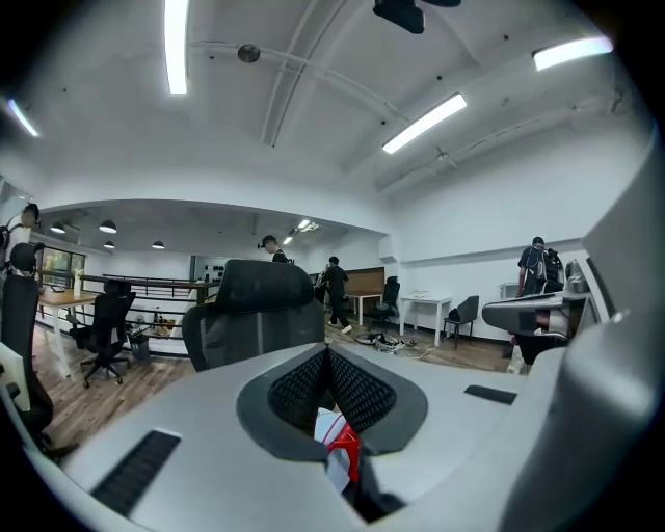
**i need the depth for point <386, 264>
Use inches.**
approx. 147.0 inches

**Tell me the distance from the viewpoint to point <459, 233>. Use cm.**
approx. 222.3 centimetres

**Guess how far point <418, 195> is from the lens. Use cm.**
approx. 288.8 centimetres

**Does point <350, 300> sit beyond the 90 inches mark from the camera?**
yes

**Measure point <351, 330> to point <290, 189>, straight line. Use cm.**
approx. 298.6 centimetres

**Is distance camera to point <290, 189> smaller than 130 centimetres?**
no

